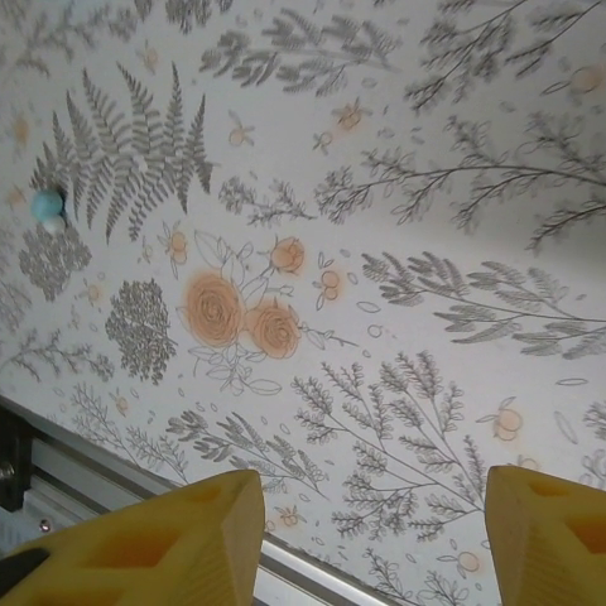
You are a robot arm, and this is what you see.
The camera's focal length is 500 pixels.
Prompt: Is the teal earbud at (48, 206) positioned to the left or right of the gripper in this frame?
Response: Left

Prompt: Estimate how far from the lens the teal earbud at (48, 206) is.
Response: Roughly 30.1 centimetres

